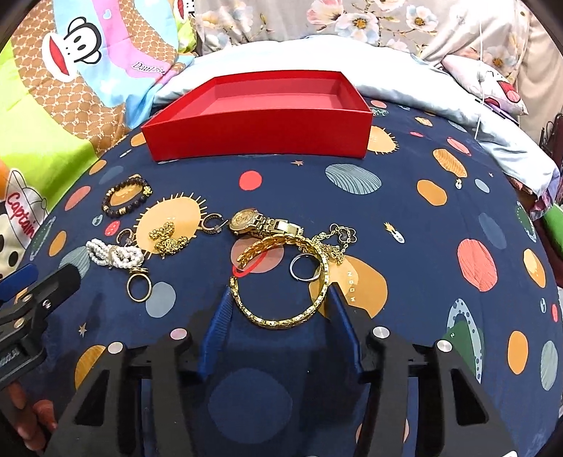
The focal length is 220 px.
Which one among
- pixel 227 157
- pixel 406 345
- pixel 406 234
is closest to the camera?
pixel 406 345

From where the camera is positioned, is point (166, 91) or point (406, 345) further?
point (166, 91)

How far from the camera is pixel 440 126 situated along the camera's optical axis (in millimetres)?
298

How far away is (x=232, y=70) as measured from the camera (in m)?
0.424

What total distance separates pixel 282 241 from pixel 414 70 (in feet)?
3.192

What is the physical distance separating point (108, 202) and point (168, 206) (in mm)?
92

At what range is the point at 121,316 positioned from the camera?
0.116 meters

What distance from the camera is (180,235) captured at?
15.9 centimetres

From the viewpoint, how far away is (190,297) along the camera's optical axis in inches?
4.97

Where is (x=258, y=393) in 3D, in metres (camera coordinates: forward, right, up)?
(0.090, -0.011, -0.082)

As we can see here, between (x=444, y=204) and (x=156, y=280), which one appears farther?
(x=444, y=204)

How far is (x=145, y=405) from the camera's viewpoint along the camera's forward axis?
7.8 cm

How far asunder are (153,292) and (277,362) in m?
0.091

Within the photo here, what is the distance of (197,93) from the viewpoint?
11.83 inches

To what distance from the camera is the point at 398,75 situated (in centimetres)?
44.7

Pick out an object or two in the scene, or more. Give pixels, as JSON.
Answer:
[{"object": "gold bangle", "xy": [282, 295]}]

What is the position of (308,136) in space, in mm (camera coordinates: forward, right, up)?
(194, 25, 84)

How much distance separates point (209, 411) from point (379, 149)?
27.1 cm
